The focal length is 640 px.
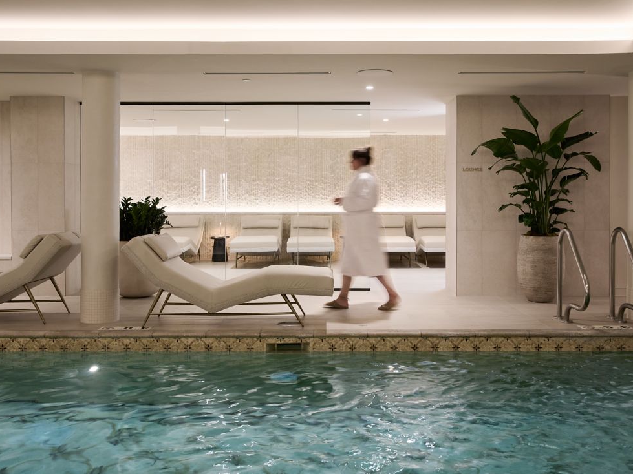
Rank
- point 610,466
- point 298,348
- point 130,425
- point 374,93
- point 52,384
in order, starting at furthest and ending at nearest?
point 374,93 → point 298,348 → point 52,384 → point 130,425 → point 610,466

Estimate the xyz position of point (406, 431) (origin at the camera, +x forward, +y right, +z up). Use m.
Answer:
(3.91, 0.55, -1.19)

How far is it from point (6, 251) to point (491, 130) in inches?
270

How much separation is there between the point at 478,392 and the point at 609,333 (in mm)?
1841

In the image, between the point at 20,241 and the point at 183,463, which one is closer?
the point at 183,463

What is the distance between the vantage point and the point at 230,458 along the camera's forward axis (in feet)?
11.7

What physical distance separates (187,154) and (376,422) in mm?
5374

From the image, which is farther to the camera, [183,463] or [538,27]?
[538,27]

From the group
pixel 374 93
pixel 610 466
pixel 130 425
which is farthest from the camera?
pixel 374 93

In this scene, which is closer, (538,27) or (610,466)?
(610,466)

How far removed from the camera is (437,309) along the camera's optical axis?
7101mm

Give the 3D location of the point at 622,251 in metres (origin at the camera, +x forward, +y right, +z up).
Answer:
(8.26, 3.97, -0.19)

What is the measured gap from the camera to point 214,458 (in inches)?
140

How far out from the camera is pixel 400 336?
5714 mm

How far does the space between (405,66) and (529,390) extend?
337 cm

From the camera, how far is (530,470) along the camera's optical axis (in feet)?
11.0

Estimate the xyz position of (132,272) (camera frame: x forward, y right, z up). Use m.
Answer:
(8.04, -2.29, -0.45)

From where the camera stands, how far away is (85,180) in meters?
6.49

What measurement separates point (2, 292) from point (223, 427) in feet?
10.7

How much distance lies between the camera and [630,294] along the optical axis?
6.51 metres

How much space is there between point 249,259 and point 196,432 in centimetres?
461

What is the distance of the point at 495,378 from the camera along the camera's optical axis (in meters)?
4.93

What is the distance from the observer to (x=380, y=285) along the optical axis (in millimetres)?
9102
